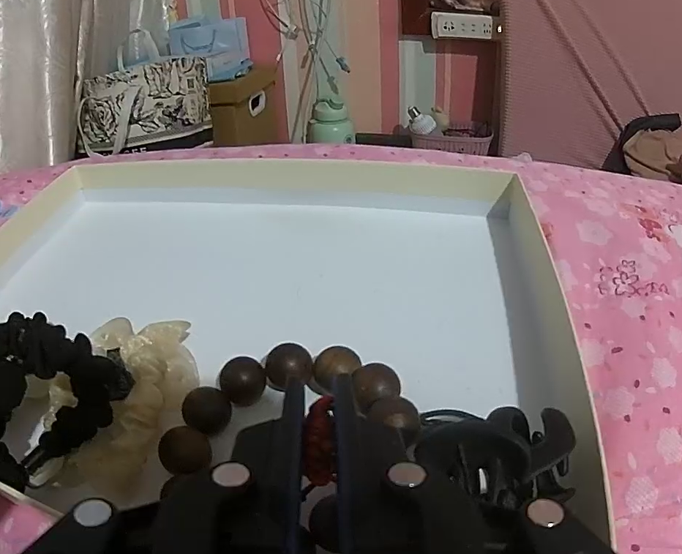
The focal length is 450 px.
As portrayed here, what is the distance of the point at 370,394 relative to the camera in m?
0.155

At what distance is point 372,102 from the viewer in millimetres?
1057

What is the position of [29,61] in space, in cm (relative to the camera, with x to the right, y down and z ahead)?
(-44.9, -31.5, 48.6)

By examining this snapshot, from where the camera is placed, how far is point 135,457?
139mm

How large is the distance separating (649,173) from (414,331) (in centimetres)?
89.7

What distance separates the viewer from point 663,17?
73.2cm

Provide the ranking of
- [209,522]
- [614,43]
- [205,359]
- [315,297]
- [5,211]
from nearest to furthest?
[209,522] < [205,359] < [315,297] < [5,211] < [614,43]

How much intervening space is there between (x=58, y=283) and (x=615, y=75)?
108.6 cm

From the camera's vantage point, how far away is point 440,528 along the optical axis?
0.065 meters

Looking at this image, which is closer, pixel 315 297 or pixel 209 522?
pixel 209 522

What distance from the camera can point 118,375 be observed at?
151 millimetres

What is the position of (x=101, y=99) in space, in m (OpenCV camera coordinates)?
(-0.405, -0.302, 0.648)

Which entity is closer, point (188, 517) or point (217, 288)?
point (188, 517)

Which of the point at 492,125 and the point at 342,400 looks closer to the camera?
the point at 342,400

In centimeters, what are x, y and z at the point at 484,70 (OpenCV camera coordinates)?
(35.3, -49.6, 97.5)

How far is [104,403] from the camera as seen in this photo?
0.146 m

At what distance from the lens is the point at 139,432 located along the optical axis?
144 millimetres

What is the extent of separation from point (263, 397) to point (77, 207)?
0.812 ft

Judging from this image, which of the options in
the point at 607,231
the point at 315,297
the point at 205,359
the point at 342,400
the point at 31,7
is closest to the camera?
the point at 342,400

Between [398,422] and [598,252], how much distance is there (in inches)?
7.09

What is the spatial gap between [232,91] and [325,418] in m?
0.845

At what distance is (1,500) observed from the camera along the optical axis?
128mm

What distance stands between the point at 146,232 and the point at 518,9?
0.901m
